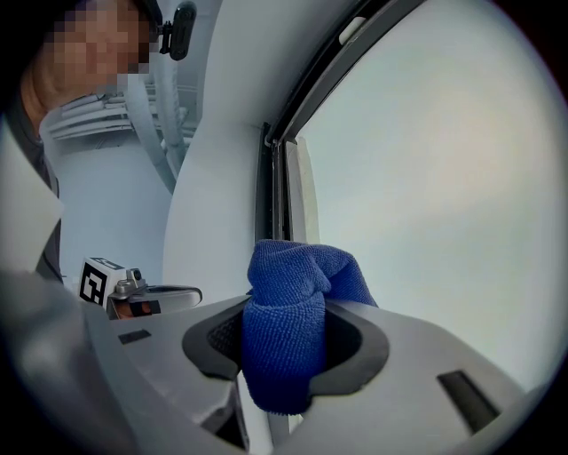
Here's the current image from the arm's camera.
Question: Distance of point (194, 245) from the lens in centimetres? Reply in plain English.
Answer: Depth: 31.8 cm.

Question: What's the range from the camera to point (247, 183) in centimetres? Reply in plain English.
Answer: 42.8 cm.

Question: For the log: distance between point (245, 287) and point (194, 245) in centimetres? Reply in plain English.
Answer: Just about 18.1 cm.

Question: Which one is closer up, point (174, 299) or point (303, 226)? Reply in plain English.
Answer: Point (174, 299) is in front.

Question: Does point (225, 166) sit beyond the 90 cm mark from the camera?
Answer: No

